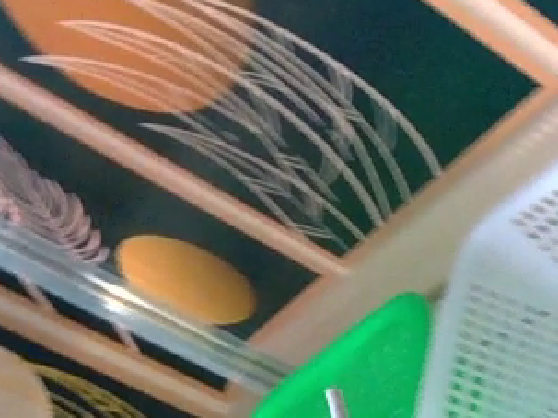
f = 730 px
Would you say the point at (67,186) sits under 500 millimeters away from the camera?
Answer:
no
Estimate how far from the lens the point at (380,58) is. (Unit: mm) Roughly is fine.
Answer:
579
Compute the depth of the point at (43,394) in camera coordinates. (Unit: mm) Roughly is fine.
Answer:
873
